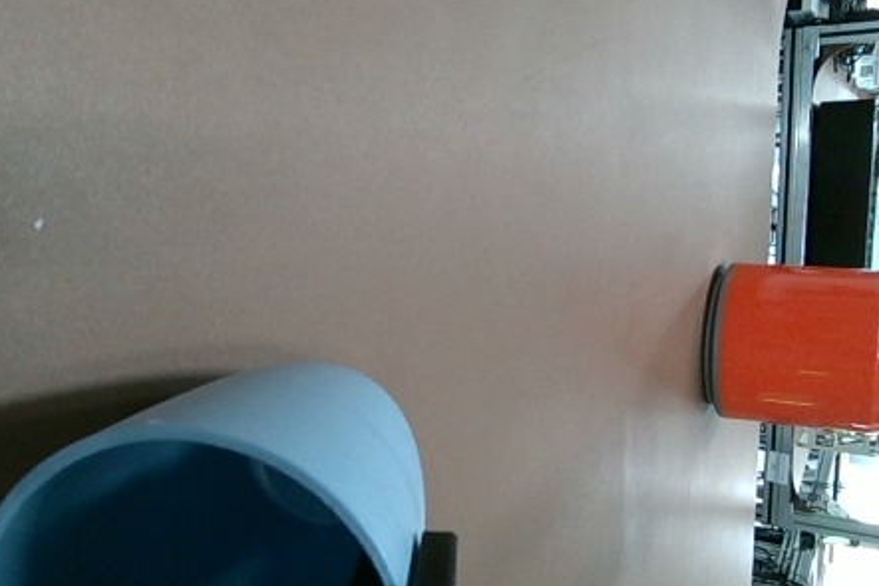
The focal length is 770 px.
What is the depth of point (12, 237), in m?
0.168
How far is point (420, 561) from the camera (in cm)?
14.8
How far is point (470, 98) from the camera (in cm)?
34.5
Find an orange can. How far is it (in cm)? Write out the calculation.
Pixel: (806, 344)
Endpoints: (804, 424), (818, 266)
Apparent size = √((818 - 804)² + (424 - 266)²) = 159 px
True size ≈ 16.5 cm
Distance from the camera = focal length · true size / apparent size = 770 · 16.5 / 159 = 79.9 cm
